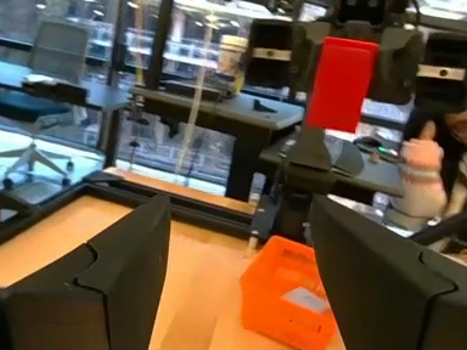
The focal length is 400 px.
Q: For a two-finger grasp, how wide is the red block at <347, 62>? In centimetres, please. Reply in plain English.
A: The physical width of the red block at <347, 62> comes out to 3.5 cm.
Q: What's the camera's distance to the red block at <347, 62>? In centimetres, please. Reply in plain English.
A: From the viewpoint of this photo, the red block at <347, 62> is 26.7 cm away.
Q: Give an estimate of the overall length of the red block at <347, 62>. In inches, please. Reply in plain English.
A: At full length, the red block at <347, 62> measures close to 2.5 in.
